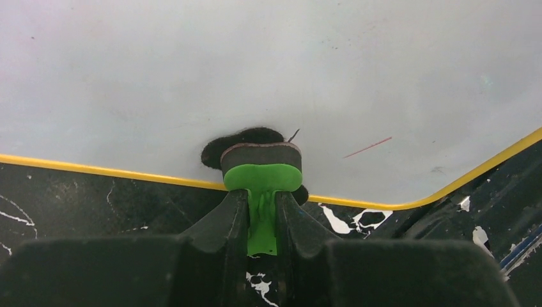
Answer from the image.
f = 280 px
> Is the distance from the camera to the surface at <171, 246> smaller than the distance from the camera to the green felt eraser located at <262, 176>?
Yes.
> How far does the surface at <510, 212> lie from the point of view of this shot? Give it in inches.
That's 8 inches.
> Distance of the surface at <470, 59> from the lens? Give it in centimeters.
The depth is 12 centimeters.
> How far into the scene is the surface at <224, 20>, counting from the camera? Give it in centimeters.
The camera is 10 centimeters from the surface at <224, 20>.
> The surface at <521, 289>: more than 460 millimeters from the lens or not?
No.
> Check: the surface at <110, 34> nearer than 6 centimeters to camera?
No.
